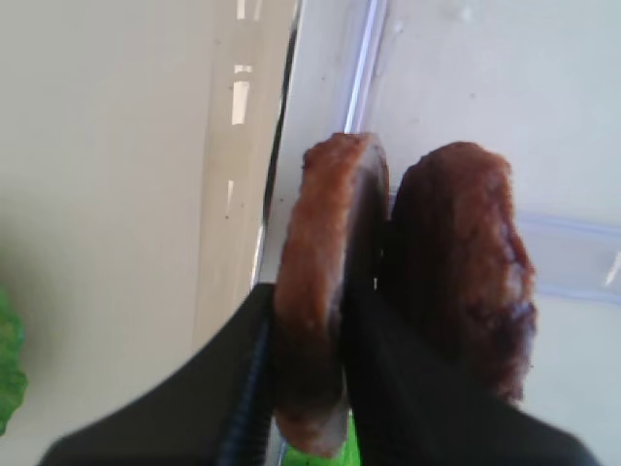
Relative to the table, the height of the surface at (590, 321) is 0 millimeters.
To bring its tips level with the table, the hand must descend 68 millimeters.
